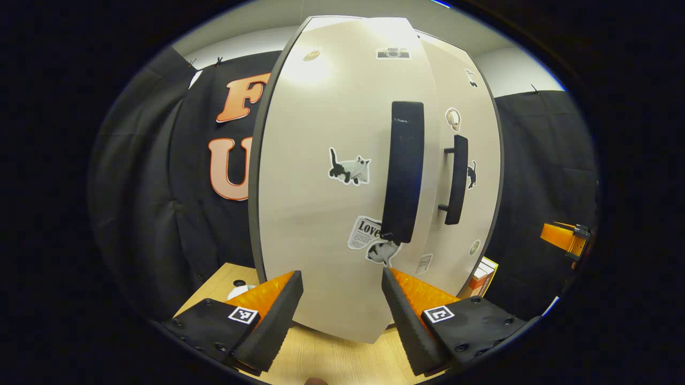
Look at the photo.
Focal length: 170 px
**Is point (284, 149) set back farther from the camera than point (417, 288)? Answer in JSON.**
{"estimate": true}

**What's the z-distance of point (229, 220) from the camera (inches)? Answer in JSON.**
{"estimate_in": 27.3}

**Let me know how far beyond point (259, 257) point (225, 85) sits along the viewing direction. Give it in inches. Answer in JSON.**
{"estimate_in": 11.2}

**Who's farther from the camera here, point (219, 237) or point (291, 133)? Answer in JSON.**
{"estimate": "point (219, 237)"}

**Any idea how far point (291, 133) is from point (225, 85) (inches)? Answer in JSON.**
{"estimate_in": 33.7}

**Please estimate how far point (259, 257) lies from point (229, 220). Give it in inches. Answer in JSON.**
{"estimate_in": 21.9}

